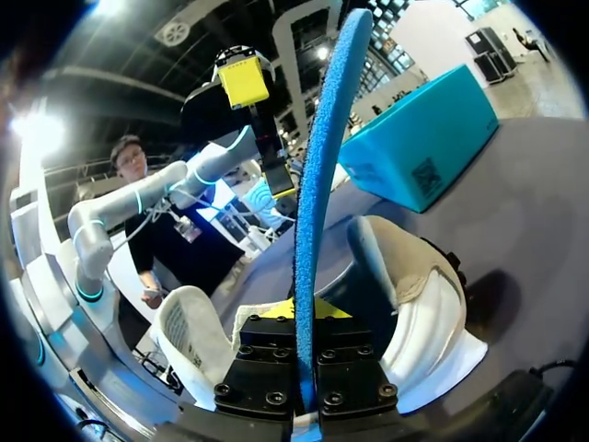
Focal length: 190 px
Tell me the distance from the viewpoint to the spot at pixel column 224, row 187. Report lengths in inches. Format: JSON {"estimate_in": 71.7}
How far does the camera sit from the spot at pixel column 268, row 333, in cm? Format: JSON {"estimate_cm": 7.2}
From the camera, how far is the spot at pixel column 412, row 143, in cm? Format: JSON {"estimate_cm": 21.9}
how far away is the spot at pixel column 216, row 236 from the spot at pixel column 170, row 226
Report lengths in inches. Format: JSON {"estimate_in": 9.6}
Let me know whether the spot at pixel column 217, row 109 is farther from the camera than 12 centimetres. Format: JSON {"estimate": true}
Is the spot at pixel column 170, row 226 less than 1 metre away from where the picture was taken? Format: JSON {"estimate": true}
